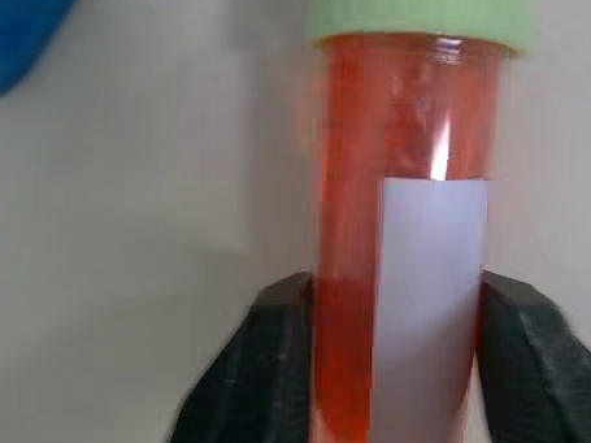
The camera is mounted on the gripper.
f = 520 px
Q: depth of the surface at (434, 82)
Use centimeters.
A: approximately 8 centimeters
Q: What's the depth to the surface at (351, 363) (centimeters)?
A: approximately 9 centimeters
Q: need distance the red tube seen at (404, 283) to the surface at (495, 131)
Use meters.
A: approximately 0.03 meters
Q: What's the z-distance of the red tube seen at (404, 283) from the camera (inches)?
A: approximately 3 inches
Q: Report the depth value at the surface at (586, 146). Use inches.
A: approximately 4 inches
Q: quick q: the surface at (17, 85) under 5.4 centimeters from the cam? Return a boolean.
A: false
